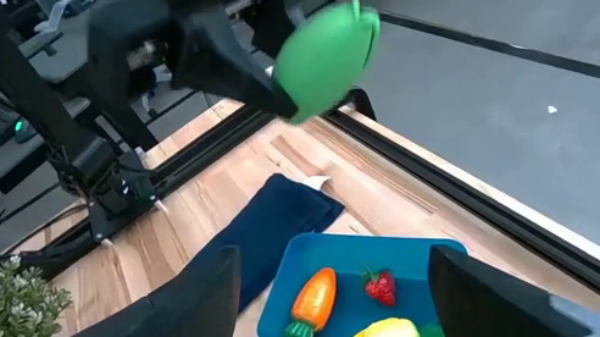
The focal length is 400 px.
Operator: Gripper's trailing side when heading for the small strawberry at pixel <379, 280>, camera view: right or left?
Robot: left
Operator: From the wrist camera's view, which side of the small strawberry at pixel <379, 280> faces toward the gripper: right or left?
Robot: left
